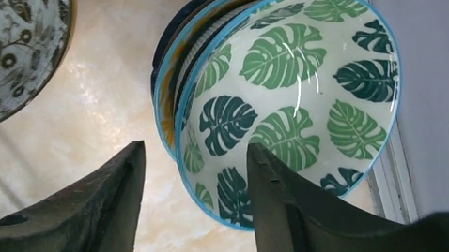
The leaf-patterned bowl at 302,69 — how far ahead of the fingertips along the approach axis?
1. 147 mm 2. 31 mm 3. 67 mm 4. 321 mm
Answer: 3
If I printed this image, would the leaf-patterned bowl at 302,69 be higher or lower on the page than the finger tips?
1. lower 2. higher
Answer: 2
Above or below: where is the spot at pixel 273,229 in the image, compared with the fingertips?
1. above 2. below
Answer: 2
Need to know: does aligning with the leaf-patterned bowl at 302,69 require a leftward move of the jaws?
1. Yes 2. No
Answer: 2
